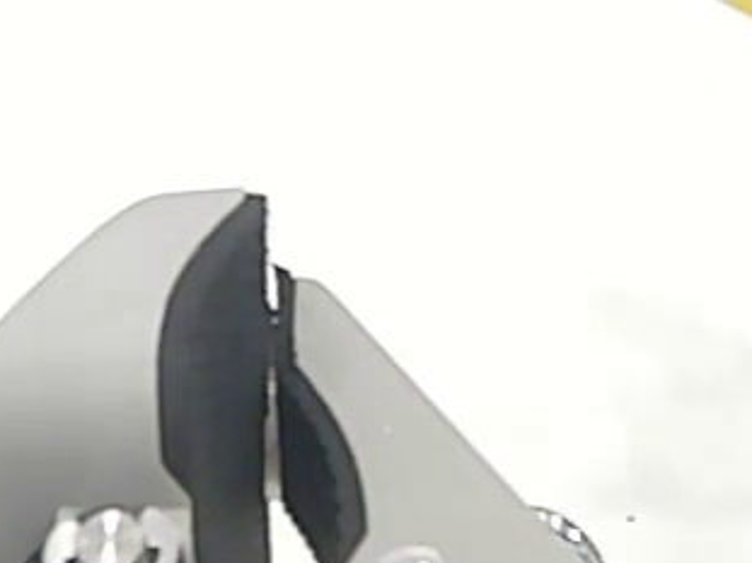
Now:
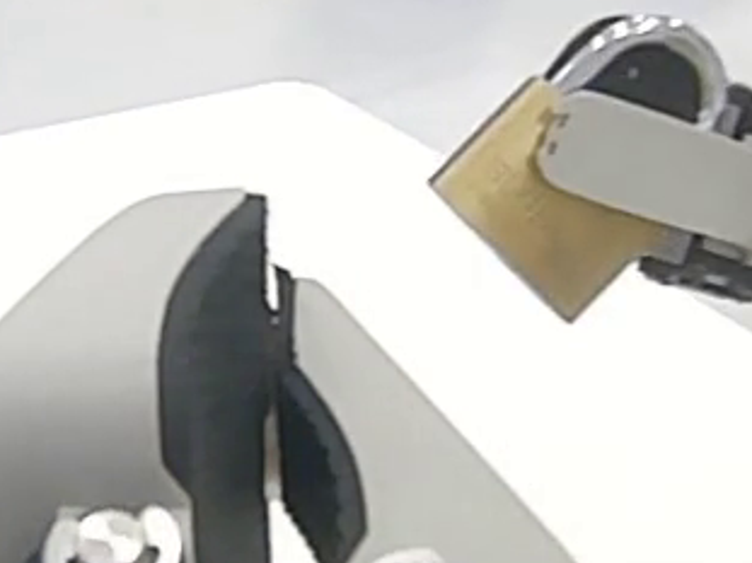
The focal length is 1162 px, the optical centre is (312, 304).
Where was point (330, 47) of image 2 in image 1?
out of view
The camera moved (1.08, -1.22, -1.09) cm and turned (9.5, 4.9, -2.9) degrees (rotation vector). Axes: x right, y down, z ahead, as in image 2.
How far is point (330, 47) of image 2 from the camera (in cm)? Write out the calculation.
Same point in image 1: out of view, so can't triangulate
Depth by eye ≈ 278.7 cm
